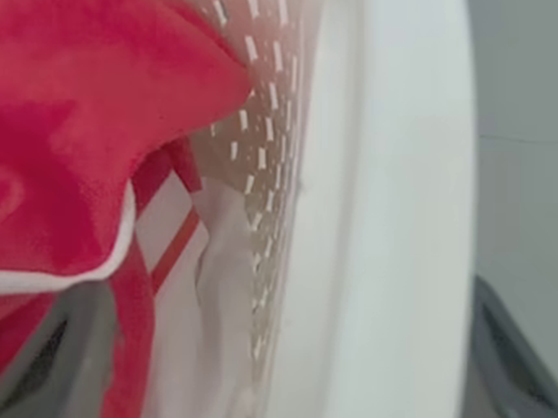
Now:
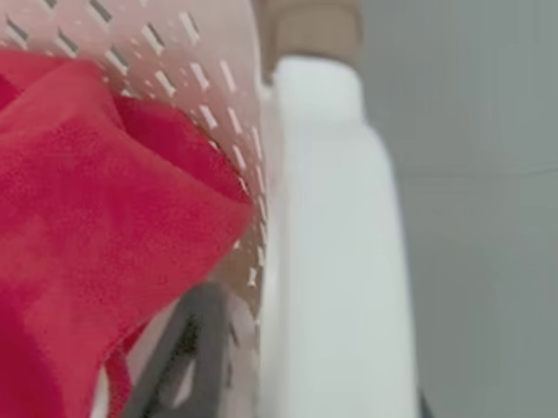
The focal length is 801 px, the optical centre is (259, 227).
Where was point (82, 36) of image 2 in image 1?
out of view
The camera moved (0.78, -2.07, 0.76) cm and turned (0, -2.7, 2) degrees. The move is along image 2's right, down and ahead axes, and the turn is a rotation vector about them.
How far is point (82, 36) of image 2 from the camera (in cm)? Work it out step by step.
In image 1: out of view, so can't triangulate
Estimated depth ≈ 16.8 cm
